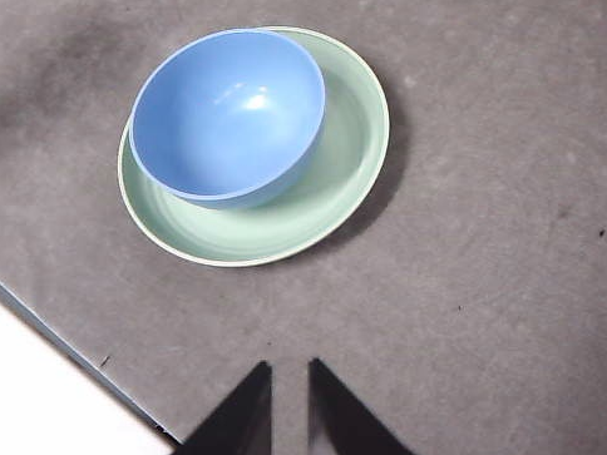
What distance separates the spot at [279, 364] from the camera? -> Approximately 355 millimeters
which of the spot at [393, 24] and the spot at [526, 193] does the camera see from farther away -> The spot at [393, 24]
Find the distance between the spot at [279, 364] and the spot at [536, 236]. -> Approximately 180 millimeters
